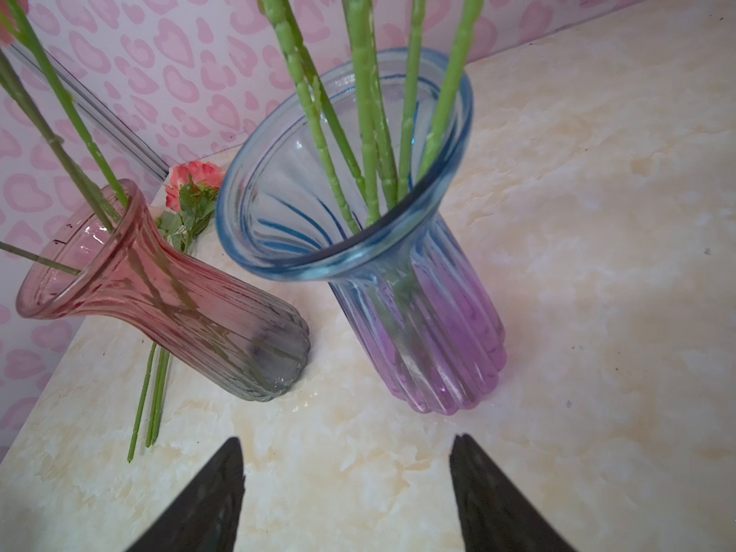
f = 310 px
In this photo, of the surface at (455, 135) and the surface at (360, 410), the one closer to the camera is the surface at (455, 135).
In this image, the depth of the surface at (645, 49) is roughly 0.359 metres.
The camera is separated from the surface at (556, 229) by 0.299 metres.
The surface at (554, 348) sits 0.252 metres from the camera.
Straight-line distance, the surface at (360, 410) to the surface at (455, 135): 0.250 metres.
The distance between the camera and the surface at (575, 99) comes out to 0.363 metres.
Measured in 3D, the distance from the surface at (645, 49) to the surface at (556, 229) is 0.235 metres.
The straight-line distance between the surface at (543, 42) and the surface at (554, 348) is 0.396 metres.
